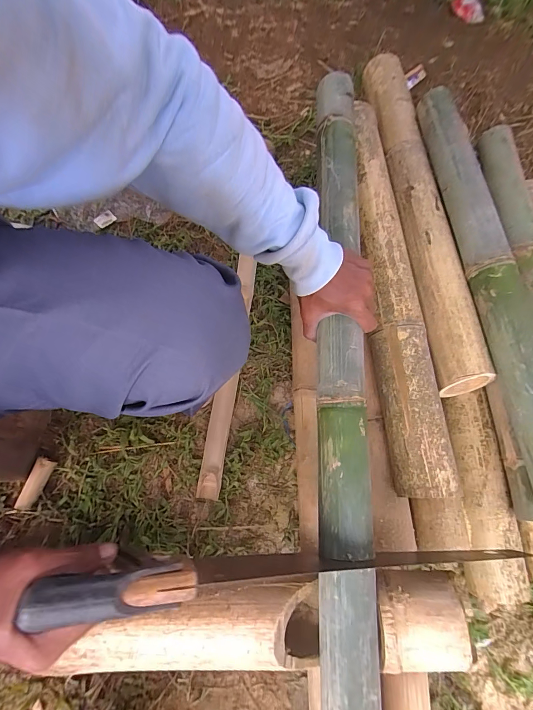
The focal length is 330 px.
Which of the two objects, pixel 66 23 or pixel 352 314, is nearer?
pixel 66 23

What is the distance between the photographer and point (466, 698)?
45.5cm

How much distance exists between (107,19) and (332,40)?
83.3 centimetres

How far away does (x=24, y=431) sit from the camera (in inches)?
20.45

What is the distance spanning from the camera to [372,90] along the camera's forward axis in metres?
0.66

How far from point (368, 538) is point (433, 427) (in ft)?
0.55

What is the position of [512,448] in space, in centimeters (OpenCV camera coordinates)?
(34.0, 12.9, 46.2)

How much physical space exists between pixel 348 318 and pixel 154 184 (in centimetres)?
26.0

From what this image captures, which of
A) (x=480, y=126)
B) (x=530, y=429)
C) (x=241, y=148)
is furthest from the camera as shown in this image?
(x=480, y=126)

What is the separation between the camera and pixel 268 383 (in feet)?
1.97

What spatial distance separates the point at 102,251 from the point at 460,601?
475mm

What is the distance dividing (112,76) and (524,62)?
0.94 meters

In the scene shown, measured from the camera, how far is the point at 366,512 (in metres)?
0.36

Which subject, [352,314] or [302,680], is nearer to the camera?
[352,314]

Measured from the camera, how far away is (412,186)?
21.74 inches

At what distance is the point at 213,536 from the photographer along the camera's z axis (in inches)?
20.64

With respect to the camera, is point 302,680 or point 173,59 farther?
point 302,680

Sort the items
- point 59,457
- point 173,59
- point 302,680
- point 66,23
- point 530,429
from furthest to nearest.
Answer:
point 59,457 → point 302,680 → point 530,429 → point 173,59 → point 66,23

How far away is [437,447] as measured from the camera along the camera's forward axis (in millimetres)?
427

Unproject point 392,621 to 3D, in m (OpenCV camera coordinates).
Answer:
(0.128, 0.271, 0.339)

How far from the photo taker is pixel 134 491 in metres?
0.55

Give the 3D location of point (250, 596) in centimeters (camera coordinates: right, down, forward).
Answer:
(-1.8, 27.0, 37.3)

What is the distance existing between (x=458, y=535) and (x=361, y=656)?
222mm
